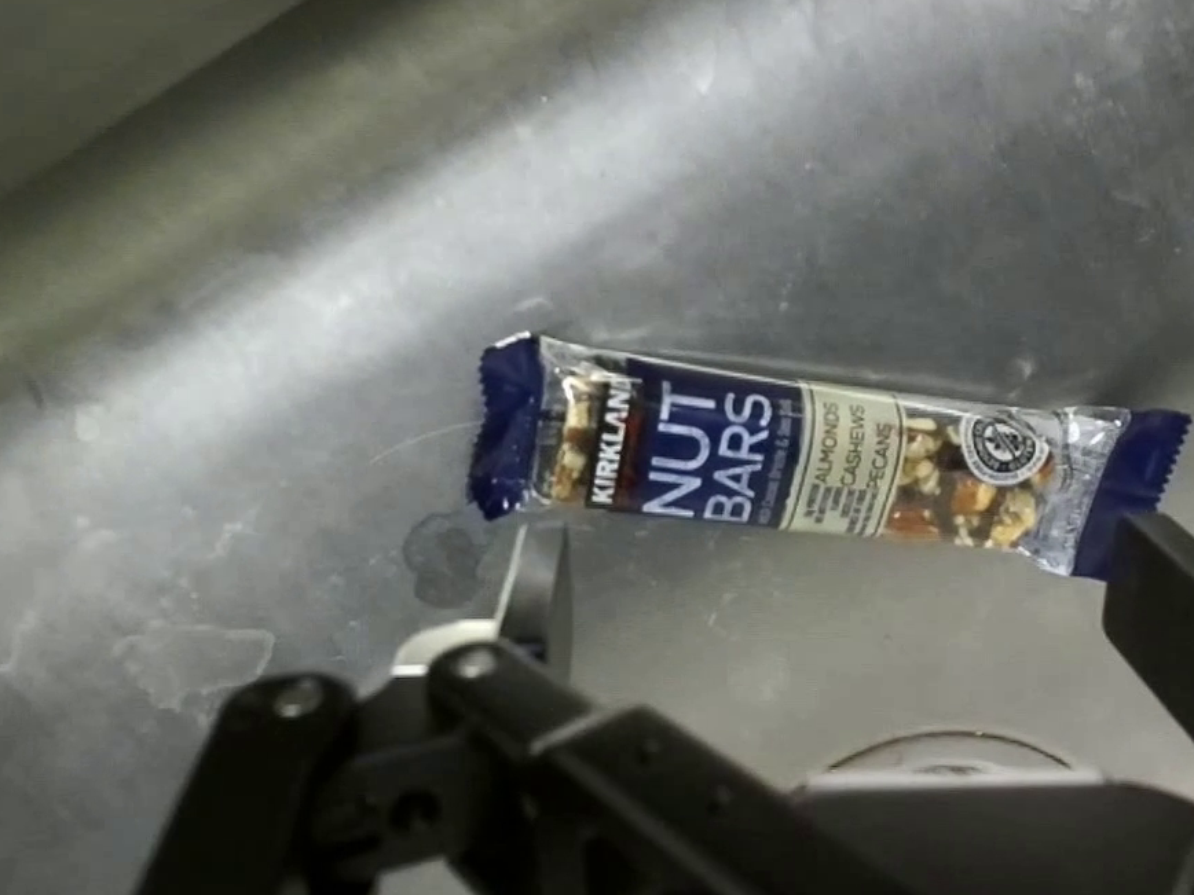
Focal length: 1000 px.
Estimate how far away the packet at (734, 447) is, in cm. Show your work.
Actual span: about 16.1 cm
Edges: (483, 422), (1163, 491)
Span in pixels = sqrt((1163 - 483)^2 + (491 - 422)^2) = 683 px
Distance = focal length * actual span / span in pixels = 1000 * 16.1 / 683 = 23.6 cm
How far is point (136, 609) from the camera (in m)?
0.240
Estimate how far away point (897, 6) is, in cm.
21.3
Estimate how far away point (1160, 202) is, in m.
0.230
